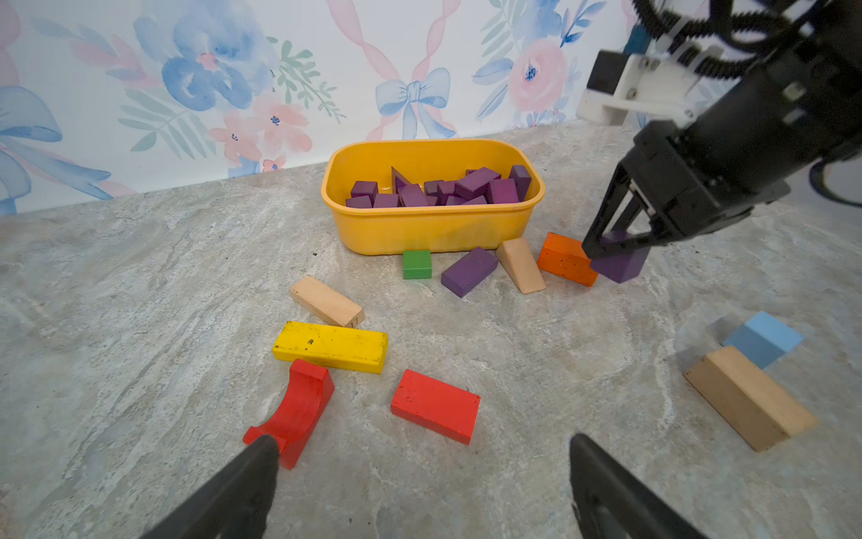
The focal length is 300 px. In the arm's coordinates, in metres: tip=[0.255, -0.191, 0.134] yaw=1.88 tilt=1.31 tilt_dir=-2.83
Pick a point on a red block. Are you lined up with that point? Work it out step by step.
Red block: at (436, 405)
Going straight down, the gripper lands at: (423, 532)
Error right in the image ≈ 0.008 m
Error up in the image ≈ 0.065 m
Image right, in the arm's axes = (cos(yaw), sin(yaw)) = (cos(1.88), sin(1.88)) = (-0.304, 0.953)
Image up, in the arm's axes = (-sin(yaw), cos(yaw)) = (-0.953, -0.304)
Move = error right × image right + error up × image up = 0.008 × (-0.304, 0.953) + 0.065 × (-0.953, -0.304) = (-0.064, -0.012) m
Target = tip + move = (0.255, -0.191) + (-0.064, -0.012) = (0.191, -0.203) m
Distance to move = √((-0.064)² + (-0.012)²) = 0.065 m
Lined up (within 0.02 m)? 0.065 ≥ 0.02, so no
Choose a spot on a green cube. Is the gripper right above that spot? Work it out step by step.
Green cube: at (416, 264)
Going straight down, the gripper lands at: (423, 532)
Error right in the image ≈ -0.009 m
Error up in the image ≈ 0.205 m
Image right, in the arm's axes = (cos(yaw), sin(yaw)) = (cos(1.88), sin(1.88)) = (-0.304, 0.953)
Image up, in the arm's axes = (-sin(yaw), cos(yaw)) = (-0.953, -0.304)
Move = error right × image right + error up × image up = -0.009 × (-0.304, 0.953) + 0.205 × (-0.953, -0.304) = (-0.193, -0.071) m
Target = tip + move = (0.255, -0.191) + (-0.193, -0.071) = (0.062, -0.262) m
Distance to move = √((-0.193)² + (-0.071)²) = 0.206 m
Lined up (within 0.02 m)? 0.206 ≥ 0.02, so no
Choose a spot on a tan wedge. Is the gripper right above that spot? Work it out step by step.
Tan wedge: at (520, 266)
Going straight down, the gripper lands at: (423, 532)
Error right in the image ≈ 0.100 m
Error up in the image ≈ 0.203 m
Image right, in the arm's axes = (cos(yaw), sin(yaw)) = (cos(1.88), sin(1.88)) = (-0.304, 0.953)
Image up, in the arm's axes = (-sin(yaw), cos(yaw)) = (-0.953, -0.304)
Move = error right × image right + error up × image up = 0.100 × (-0.304, 0.953) + 0.203 × (-0.953, -0.304) = (-0.224, 0.034) m
Target = tip + move = (0.255, -0.191) + (-0.224, 0.034) = (0.031, -0.157) m
Distance to move = √((-0.224)² + 0.034²) = 0.227 m
Lined up (within 0.02 m)? 0.227 ≥ 0.02, so no
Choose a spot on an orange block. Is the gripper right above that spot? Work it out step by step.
Orange block: at (565, 258)
Going straight down, the gripper lands at: (423, 532)
Error right in the image ≈ 0.145 m
Error up in the image ≈ 0.205 m
Image right, in the arm's axes = (cos(yaw), sin(yaw)) = (cos(1.88), sin(1.88)) = (-0.304, 0.953)
Image up, in the arm's axes = (-sin(yaw), cos(yaw)) = (-0.953, -0.304)
Move = error right × image right + error up × image up = 0.145 × (-0.304, 0.953) + 0.205 × (-0.953, -0.304) = (-0.239, 0.076) m
Target = tip + move = (0.255, -0.191) + (-0.239, 0.076) = (0.016, -0.115) m
Distance to move = √((-0.239)² + 0.076²) = 0.251 m
Lined up (within 0.02 m)? 0.251 ≥ 0.02, so no
